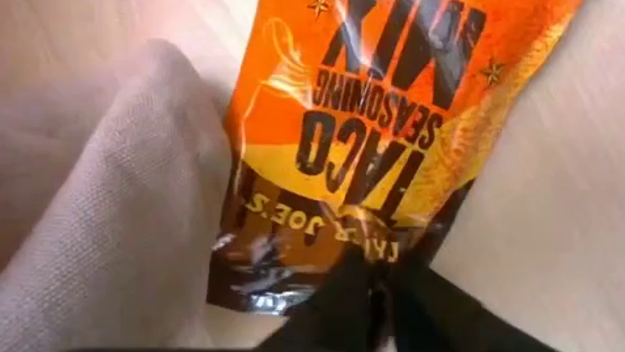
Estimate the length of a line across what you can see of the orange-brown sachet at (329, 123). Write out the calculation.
True size ≈ 6.2 cm
Endpoints: (232, 97), (480, 164)
Size in the image = √((480 - 232)² + (164 - 97)²) = 257 px
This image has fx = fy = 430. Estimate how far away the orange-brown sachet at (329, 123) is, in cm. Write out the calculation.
Depth = focal length · true size / size in the image = 430 · 6.2 / 257 = 10.4 cm
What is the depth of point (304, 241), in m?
0.103
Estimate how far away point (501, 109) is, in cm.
9.9
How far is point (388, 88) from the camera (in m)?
0.096
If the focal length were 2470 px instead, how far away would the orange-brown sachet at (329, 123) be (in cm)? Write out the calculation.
Depth = focal length · true size / size in the image = 2470 · 6.2 / 257 = 59.6 cm
